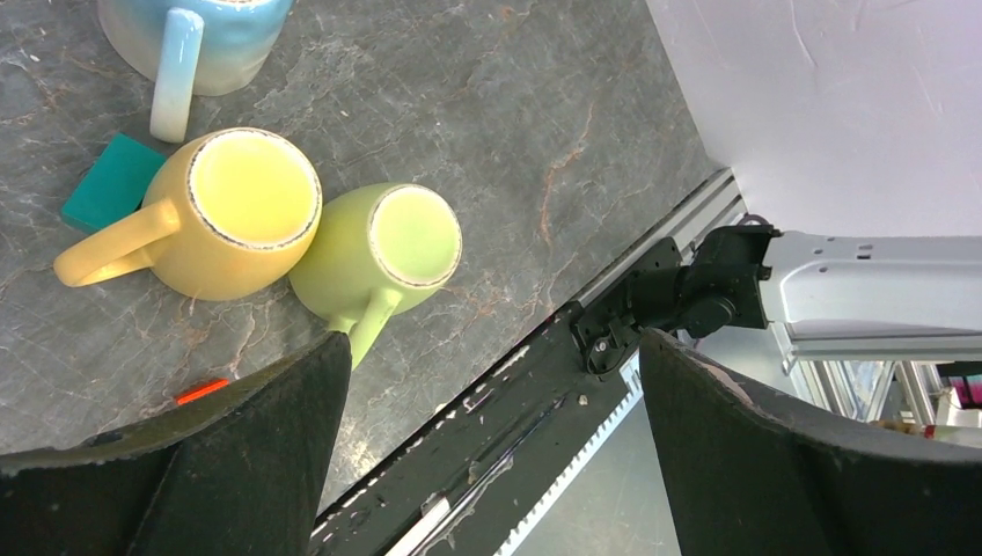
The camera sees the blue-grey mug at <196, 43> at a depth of 0.24 m.
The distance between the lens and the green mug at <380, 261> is 0.25 m.
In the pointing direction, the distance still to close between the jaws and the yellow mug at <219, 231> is 0.07 m.
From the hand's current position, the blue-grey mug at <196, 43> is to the left.
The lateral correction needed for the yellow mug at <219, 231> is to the left.
